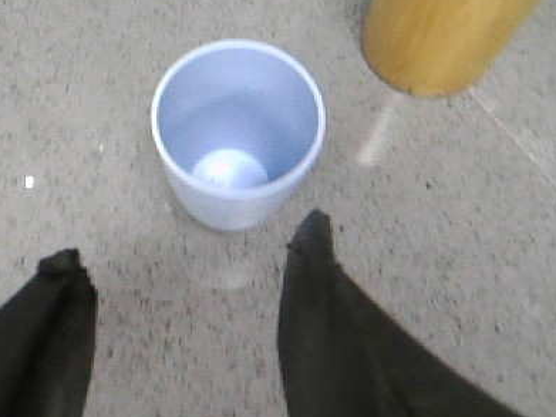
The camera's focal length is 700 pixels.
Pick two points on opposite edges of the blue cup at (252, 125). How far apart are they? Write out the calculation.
True size ≈ 7.8 cm
Opposite edges: (162, 163), (322, 97)
Apparent size = sqrt((322 - 162)^2 + (163 - 97)^2) = 173 px
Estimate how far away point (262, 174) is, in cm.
41.3
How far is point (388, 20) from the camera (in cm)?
39.7
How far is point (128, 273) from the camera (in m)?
0.392
